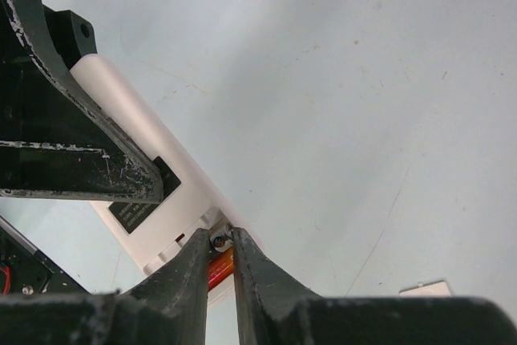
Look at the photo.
1. please estimate depth for the orange-red battery @ (x=222, y=264)
a: 1.9 centimeters
b: 15.6 centimeters
c: 3.8 centimeters
d: 7.7 centimeters
b
2. By how much, and which way, is the orange-red battery @ (x=222, y=264) off to the side of the gripper? (in cm)
right by 0.1 centimeters
